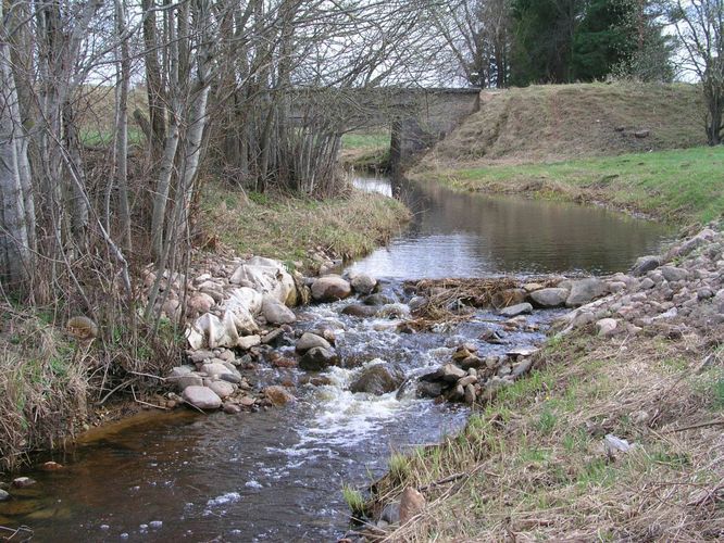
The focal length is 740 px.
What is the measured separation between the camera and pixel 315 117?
16.2 m

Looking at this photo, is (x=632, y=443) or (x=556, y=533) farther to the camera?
(x=632, y=443)

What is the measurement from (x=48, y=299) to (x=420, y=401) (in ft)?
11.6

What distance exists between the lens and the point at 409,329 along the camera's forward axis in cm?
921

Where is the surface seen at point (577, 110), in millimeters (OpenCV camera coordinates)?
(10438, -7809, 35781)

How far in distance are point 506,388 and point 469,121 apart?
34.6 metres

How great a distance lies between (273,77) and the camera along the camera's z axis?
13.8 meters

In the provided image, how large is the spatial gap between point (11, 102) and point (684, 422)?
19.0ft

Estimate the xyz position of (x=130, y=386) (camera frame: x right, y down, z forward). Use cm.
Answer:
(-209, 104, 669)

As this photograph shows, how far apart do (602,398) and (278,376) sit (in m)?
3.56

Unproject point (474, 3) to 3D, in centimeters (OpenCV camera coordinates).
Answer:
(557, -1327, 3662)

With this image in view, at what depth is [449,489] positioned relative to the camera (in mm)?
4371

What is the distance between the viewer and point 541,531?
348 cm

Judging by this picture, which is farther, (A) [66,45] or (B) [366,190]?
(B) [366,190]

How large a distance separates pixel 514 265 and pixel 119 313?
8.30 metres

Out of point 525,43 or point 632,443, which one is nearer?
point 632,443

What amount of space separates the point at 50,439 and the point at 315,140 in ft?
41.6

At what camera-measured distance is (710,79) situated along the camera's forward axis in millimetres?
29312

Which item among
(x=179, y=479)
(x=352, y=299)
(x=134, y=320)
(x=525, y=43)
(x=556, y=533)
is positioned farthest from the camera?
(x=525, y=43)

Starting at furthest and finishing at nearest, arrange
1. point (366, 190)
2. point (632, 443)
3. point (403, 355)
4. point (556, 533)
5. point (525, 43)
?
point (525, 43), point (366, 190), point (403, 355), point (632, 443), point (556, 533)

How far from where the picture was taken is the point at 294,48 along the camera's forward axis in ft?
32.7

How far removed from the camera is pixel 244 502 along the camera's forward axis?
16.3 feet

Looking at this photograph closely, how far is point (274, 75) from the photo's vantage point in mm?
13781
